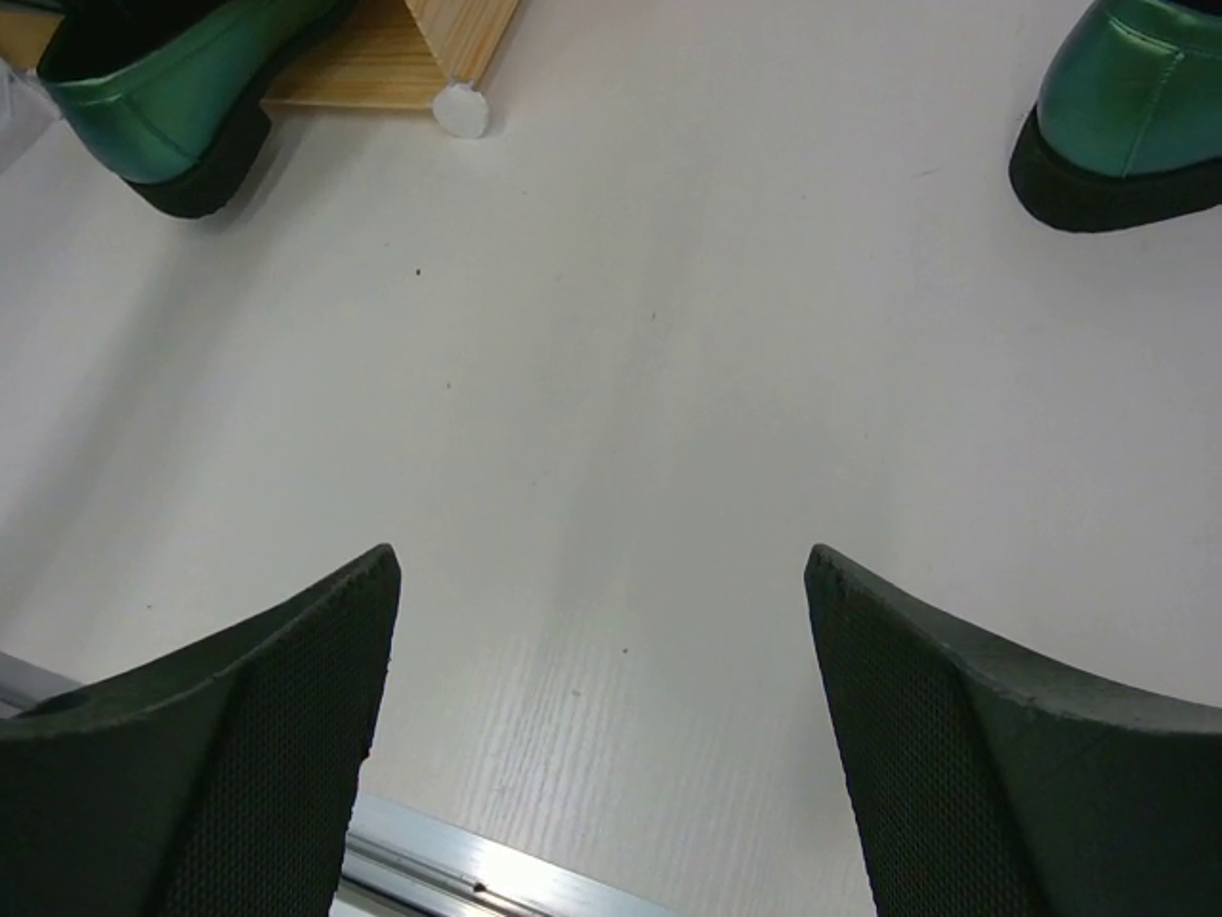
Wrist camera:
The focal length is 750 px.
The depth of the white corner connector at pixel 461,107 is 48 centimeters.
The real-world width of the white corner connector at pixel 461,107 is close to 4 centimeters.
